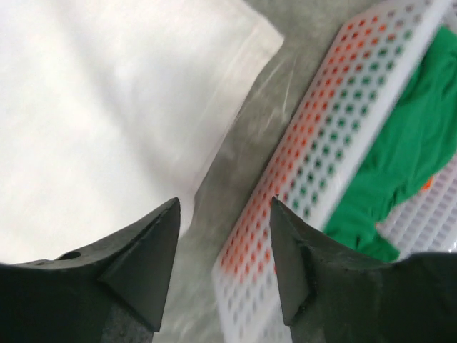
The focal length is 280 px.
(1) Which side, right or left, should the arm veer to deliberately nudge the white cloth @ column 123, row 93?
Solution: Left.
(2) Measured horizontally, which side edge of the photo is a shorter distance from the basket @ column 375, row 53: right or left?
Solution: Right.
